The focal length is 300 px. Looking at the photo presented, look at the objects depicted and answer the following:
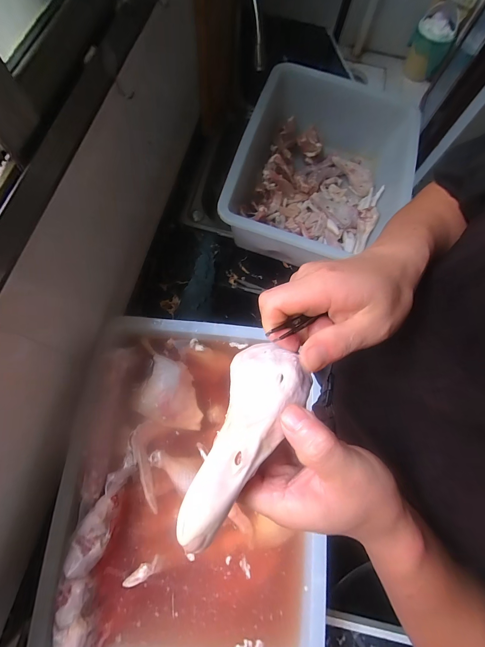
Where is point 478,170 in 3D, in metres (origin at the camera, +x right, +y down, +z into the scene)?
(0.227, -0.147, 0.285)

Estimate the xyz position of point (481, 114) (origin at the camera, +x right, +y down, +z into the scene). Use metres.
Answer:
(0.727, -0.635, 0.899)

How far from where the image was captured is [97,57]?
1.058 ft

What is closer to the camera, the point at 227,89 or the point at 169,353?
the point at 169,353

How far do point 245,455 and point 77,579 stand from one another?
400mm

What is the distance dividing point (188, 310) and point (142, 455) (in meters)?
0.31

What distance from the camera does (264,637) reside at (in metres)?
0.41

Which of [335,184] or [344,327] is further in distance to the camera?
[335,184]

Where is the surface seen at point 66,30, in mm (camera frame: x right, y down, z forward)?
(-170, -283, 286)

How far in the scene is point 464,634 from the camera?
0.674 ft

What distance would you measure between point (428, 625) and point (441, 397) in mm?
159

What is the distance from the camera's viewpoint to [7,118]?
254mm

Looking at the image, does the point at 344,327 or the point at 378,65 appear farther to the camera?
the point at 378,65

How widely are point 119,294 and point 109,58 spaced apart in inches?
14.88

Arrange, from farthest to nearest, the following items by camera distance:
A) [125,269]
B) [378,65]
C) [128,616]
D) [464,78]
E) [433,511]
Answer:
[378,65]
[464,78]
[125,269]
[128,616]
[433,511]

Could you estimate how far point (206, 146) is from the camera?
0.73 m

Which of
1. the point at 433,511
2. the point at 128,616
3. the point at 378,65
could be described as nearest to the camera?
the point at 433,511

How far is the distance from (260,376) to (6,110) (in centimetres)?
30.8

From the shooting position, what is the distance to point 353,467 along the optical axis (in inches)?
6.52

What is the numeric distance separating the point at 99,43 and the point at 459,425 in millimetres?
503

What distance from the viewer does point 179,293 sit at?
0.67 meters

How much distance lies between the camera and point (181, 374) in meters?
0.52

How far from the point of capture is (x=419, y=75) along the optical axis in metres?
1.25
